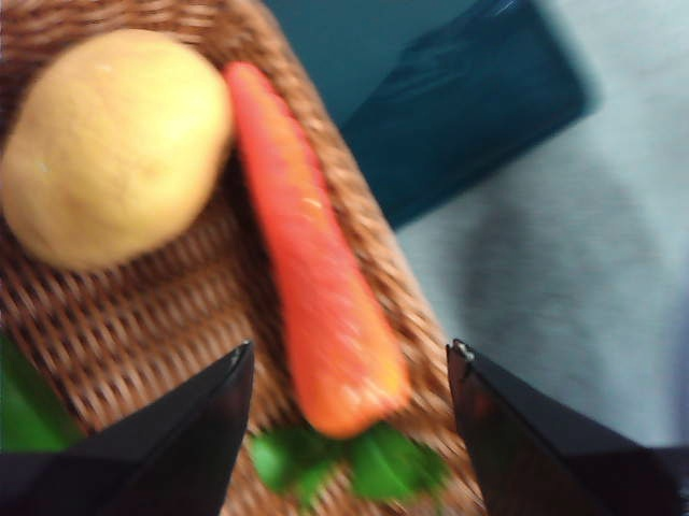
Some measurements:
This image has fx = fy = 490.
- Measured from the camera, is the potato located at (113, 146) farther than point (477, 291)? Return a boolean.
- false
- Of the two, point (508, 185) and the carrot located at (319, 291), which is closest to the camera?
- It looks like the carrot located at (319, 291) is nearer.
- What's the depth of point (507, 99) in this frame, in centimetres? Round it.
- I'd estimate 33 centimetres.
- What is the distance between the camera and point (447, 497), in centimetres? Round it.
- Close to 21 centimetres.
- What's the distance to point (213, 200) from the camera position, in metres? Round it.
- About 0.23 metres from the camera.
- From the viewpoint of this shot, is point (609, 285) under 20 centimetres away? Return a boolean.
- false
